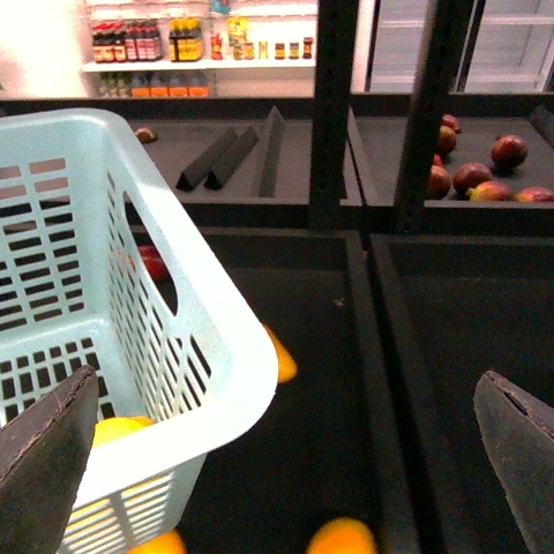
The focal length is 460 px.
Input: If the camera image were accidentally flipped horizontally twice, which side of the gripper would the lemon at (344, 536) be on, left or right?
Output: right
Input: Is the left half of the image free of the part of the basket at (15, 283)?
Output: no
